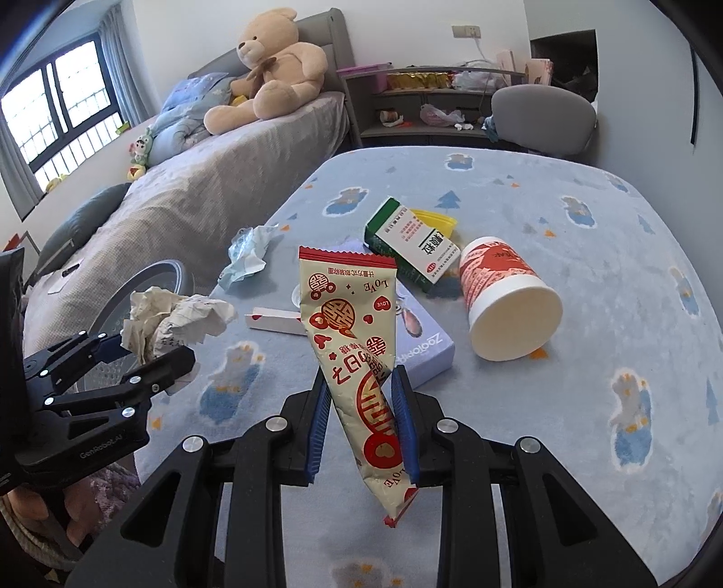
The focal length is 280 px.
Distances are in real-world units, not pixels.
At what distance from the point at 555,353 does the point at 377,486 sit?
6.88 inches

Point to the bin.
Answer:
(153, 281)

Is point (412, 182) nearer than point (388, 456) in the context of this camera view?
No

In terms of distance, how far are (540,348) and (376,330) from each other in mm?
153

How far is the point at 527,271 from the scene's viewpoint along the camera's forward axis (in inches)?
6.32

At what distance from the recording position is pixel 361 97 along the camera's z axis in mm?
1094

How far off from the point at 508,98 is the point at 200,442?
918 mm

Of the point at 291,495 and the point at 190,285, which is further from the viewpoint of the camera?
the point at 190,285

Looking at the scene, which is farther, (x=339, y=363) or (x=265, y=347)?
(x=265, y=347)

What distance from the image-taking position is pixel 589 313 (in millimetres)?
194

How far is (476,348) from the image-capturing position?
178mm

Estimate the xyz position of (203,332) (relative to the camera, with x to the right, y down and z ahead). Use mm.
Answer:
(-109, 20, 168)

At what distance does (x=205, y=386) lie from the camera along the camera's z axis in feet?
0.726

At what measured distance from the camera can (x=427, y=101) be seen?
3.835ft

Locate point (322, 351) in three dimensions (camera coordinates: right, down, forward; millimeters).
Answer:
(-15, 19, 105)

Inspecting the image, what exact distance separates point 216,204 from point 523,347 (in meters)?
0.834

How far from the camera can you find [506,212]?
310mm

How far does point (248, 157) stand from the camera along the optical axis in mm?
790
